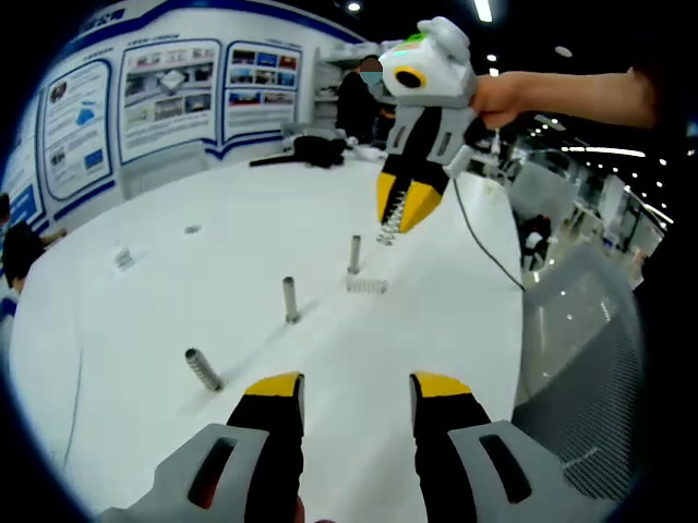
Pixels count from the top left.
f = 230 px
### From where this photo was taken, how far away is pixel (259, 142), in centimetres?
205.0 cm.

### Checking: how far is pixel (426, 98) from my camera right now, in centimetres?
15.7 cm.

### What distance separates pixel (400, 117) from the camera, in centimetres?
19.5 cm.

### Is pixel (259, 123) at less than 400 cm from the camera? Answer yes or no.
Yes.

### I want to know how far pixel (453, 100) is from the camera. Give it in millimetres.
143 mm.

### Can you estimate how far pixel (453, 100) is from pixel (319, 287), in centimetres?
26.3 cm.

